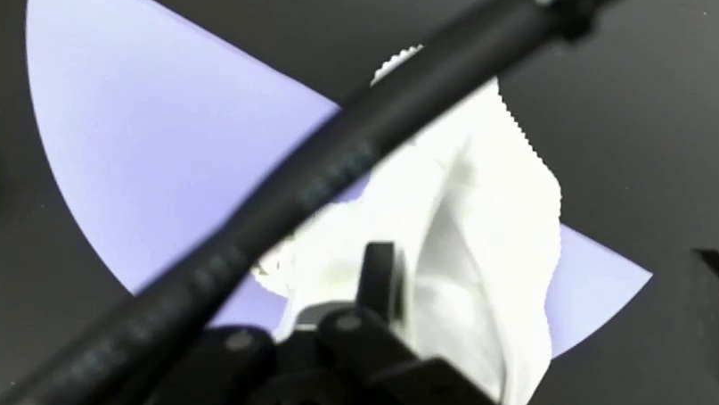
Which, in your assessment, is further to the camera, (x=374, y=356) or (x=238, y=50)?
(x=238, y=50)

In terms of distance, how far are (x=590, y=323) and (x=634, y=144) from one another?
0.251 feet

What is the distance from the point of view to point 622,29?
230 mm

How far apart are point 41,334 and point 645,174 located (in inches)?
10.25

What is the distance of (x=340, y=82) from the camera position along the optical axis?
0.25 metres

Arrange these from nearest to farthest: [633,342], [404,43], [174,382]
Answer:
1. [174,382]
2. [404,43]
3. [633,342]

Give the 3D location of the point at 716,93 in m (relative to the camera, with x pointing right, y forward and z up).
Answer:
(0.133, 0.232, 0.041)

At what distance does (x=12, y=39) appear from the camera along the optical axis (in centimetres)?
25.6

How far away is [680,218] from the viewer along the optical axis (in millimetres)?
248

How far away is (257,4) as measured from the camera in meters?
0.24

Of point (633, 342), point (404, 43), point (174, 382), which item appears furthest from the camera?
point (633, 342)

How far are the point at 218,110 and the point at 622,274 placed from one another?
17.2 centimetres

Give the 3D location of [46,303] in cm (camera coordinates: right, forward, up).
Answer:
(-13.1, 29.0, -4.3)

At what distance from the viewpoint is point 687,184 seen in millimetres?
243

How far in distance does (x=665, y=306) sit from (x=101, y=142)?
0.23 metres

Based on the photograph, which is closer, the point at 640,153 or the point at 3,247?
the point at 640,153

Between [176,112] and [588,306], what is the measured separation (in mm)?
181

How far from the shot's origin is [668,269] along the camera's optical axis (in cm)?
25.4

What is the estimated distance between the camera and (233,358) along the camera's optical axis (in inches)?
4.29

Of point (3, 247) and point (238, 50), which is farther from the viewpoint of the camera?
point (3, 247)

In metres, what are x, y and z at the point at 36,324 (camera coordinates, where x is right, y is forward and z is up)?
(-0.137, 0.294, -0.052)

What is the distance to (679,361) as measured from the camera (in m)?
0.27
